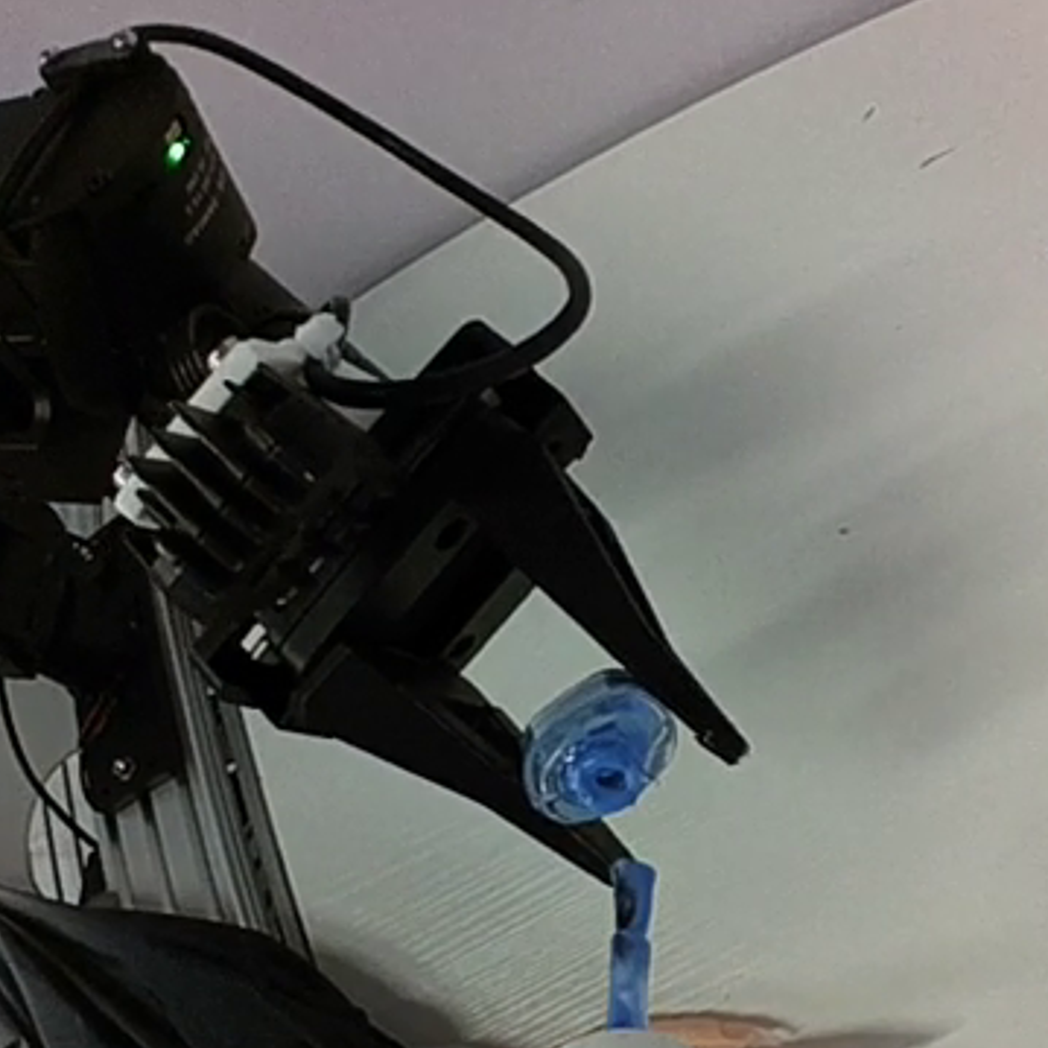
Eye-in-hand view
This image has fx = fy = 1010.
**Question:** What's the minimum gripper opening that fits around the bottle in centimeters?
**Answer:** 3.2 centimetres

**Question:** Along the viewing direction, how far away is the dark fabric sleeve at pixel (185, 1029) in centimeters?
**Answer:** 40.8 centimetres

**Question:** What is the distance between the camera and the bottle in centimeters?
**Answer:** 18.8 centimetres

